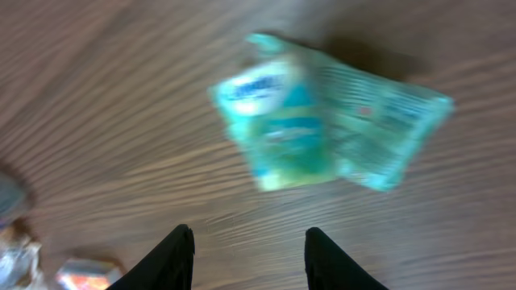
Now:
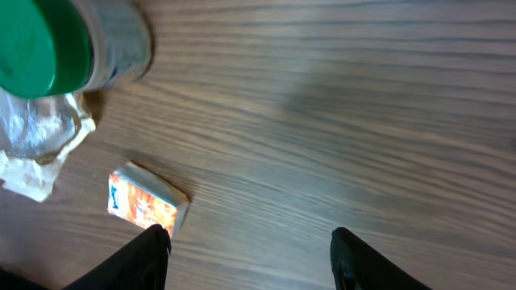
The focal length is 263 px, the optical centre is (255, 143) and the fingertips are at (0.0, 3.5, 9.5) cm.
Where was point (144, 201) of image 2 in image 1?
[82, 283]
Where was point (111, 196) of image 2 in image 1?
[67, 288]
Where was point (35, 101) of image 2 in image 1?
out of view
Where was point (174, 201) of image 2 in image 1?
[104, 271]
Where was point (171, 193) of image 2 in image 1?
[102, 266]
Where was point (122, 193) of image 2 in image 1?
[69, 284]
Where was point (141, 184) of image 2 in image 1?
[78, 271]
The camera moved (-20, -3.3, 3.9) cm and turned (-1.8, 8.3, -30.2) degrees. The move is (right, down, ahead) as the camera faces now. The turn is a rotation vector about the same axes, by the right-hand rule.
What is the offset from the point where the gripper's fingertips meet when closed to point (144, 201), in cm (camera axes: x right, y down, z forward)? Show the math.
Same point in image 1: (82, 283)
Lens distortion: small
Without the rotation = (82, 283) rotated by (1.8, -8.3, 30.2) degrees = (-29, 162)
Disparity in x = -29 - 144 = -173 px
Pixels from centre = -29 - 255 = -284 px
Depth = (focal length * move right - pixels from centre * move ahead) / disparity = (263 * (-20) - (-284) * 3.9) / (-173) = (-5260 - (-1107.6)) / (-173) = -4152.4 / (-173) = 24.0 cm
Right of the camera = (x - centre x) * depth / focal length = (144 - 255) * 24.0 / 263 = -10.1 cm
Down from the camera = (y - centre y) * depth / focal length = (201 - 143) * 24.0 / 263 = 5.3 cm
Offset = (right, down, depth) - fingertips = (-10.1, 5.3, 24.0) - (0.0, 3.5, 9.5) = (-10.1, 1.8, 14.5) cm
Is that point where the fingertips would close? no
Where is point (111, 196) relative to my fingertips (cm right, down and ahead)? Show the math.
Same point in image 1: (67, 288)
Lens distortion: small
Without the rotation = (67, 288) rotated by (1.8, -8.3, 30.2) degrees = (-49, 159)
Disparity in x = -49 - 111 = -160 px
Pixels from centre = -49 - 255 = -304 px
Depth = (focal length * move right - pixels from centre * move ahead) / disparity = (263 * (-20) - (-304) * 3.9) / (-160) = (-5260 - (-1185.6)) / (-160) = -4074.4 / (-160) = 25.5 cm
Right of the camera: about -14.2 cm
Down from the camera: about 5.1 cm
Offset = (right, down, depth) - fingertips = (-14.2, 5.1, 25.5) - (0.0, 3.5, 9.5) = (-14.2, 1.6, 16.0) cm
Is that point where the fingertips would close? no
